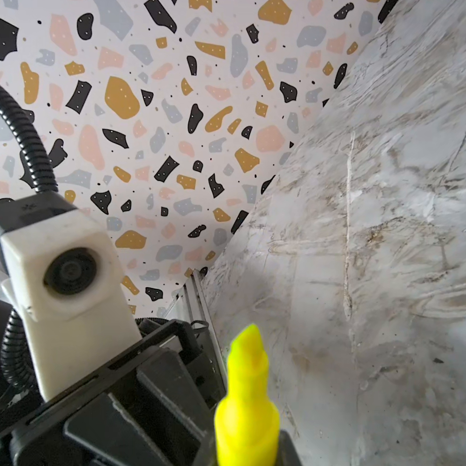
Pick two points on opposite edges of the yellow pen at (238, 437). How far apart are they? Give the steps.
True span ~ 1.4 cm
Endpoints: (215, 437), (278, 437)
Apparent span = 278 - 215 = 63 px
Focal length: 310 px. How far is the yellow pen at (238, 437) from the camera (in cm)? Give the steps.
Depth = focal length * true span / apparent span = 310 * 1.4 / 63 = 6.9 cm
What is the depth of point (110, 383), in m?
0.14
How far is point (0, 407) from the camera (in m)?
0.18
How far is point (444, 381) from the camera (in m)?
0.22
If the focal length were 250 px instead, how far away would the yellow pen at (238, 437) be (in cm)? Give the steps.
Depth = focal length * true span / apparent span = 250 * 1.4 / 63 = 5.6 cm
